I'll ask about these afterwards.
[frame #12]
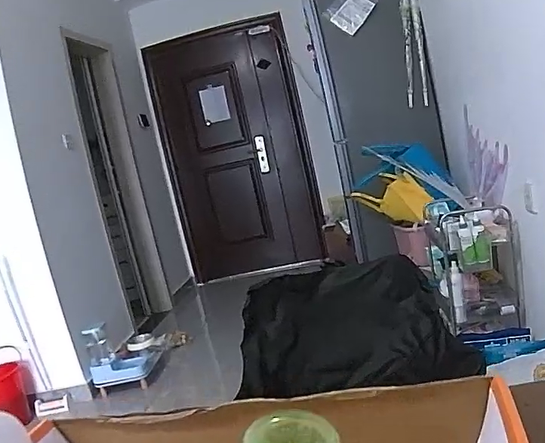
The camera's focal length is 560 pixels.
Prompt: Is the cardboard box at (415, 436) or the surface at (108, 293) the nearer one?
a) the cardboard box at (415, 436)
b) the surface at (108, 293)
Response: a)

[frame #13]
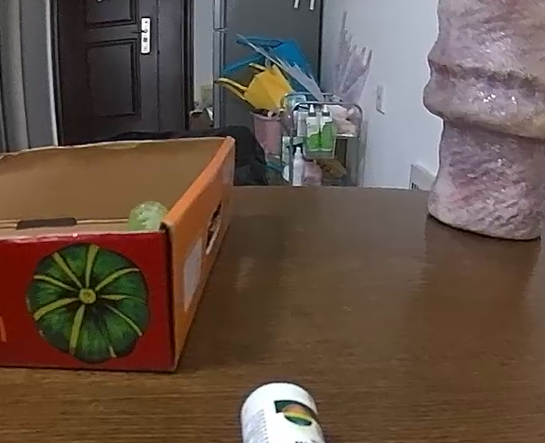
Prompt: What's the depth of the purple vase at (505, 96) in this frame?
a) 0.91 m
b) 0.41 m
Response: b)

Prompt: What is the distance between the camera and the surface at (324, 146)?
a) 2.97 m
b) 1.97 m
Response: b)

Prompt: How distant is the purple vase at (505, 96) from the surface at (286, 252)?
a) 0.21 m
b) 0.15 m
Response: a)

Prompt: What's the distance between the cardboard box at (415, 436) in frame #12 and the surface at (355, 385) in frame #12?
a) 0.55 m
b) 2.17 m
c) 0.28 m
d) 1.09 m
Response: d)

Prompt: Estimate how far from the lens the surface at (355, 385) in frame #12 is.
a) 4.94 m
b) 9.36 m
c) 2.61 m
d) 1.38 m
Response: d)

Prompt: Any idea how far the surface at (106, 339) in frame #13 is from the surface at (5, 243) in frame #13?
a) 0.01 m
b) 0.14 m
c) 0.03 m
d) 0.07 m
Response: d)

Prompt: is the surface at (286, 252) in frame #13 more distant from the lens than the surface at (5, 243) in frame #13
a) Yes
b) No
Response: a)

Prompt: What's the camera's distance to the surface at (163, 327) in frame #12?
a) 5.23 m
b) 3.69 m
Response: b)

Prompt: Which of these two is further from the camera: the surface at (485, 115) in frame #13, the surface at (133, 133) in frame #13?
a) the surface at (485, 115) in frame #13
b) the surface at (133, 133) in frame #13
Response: b)

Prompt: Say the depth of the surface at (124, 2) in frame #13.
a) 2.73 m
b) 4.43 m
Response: b)

